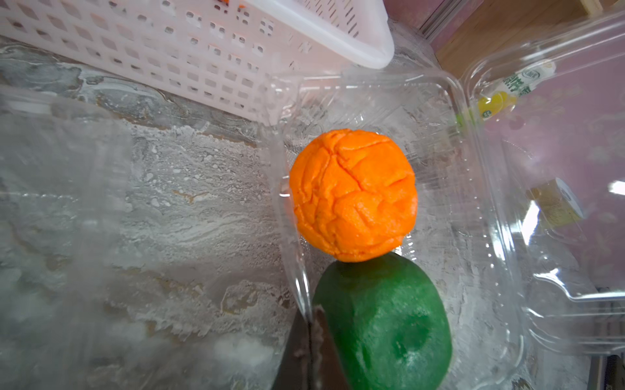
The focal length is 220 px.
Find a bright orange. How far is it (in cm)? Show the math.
Position in the image: (352, 175)
Endpoints: (343, 129), (366, 260)
Apparent size = sqrt((366 - 343)**2 + (260 - 129)**2) = 133 px
Actual size ~ 6.7 cm
Distance = focal length * actual size / apparent size = 220 * 6.7 / 133 = 11.1 cm
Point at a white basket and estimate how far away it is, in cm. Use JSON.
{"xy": [202, 49], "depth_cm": 12.5}
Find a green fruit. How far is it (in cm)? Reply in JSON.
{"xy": [378, 298], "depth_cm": 9.7}
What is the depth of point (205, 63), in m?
0.134
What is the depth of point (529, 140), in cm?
53.4
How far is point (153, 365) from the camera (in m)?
0.104
